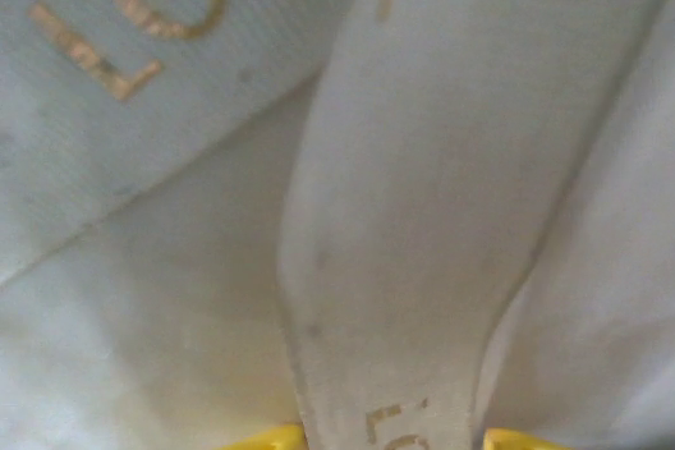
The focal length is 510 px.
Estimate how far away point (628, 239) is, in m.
0.061
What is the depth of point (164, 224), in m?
0.056
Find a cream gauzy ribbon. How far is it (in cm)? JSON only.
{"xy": [455, 113], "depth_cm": 4.8}
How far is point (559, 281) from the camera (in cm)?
6.5
